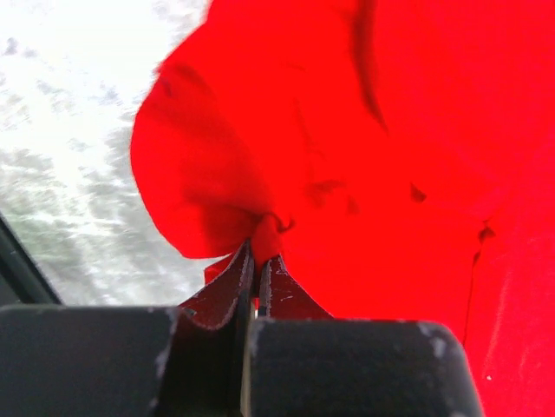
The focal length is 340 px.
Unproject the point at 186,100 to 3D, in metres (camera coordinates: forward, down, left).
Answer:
(0.176, -0.057, 0.047)

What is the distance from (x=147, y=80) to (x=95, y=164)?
0.060m

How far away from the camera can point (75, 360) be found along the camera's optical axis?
3.1 cm

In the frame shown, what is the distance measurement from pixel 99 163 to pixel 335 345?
208 millimetres

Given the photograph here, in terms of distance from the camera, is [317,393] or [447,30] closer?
[317,393]

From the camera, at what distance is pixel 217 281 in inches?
3.86

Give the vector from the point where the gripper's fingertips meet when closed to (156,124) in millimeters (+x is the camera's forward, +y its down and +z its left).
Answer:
(27, -62, 56)

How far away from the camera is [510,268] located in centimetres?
28.0

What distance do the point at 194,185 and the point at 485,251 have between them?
0.234 metres

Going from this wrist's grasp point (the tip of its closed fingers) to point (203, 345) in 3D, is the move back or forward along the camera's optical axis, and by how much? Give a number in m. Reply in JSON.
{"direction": "back", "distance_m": 0.103}

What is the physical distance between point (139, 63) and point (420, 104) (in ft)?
0.530

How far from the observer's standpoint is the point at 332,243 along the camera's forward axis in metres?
0.243

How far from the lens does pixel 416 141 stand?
8.28 inches

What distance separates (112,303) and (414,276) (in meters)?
0.233

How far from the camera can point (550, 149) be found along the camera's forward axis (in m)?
0.240

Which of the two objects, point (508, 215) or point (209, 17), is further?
point (508, 215)

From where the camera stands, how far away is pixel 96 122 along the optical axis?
192mm

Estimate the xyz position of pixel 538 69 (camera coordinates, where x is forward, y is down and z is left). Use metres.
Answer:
(0.210, -0.088, -0.163)

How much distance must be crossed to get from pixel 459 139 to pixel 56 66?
0.776ft

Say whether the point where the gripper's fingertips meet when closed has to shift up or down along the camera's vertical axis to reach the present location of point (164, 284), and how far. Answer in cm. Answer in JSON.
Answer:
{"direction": "down", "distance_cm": 3.6}

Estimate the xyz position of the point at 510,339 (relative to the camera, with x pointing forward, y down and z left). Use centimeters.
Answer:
(33.2, 12.7, -23.2)

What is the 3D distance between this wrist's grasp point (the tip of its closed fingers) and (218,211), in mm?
41

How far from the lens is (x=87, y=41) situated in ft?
0.569

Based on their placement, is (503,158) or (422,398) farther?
(503,158)

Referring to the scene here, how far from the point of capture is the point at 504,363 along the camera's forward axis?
350 millimetres

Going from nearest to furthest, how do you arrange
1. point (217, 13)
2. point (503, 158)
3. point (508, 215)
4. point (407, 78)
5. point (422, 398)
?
point (422, 398) < point (217, 13) < point (407, 78) < point (503, 158) < point (508, 215)

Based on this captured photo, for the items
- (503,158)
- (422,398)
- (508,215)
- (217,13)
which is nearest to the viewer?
(422,398)
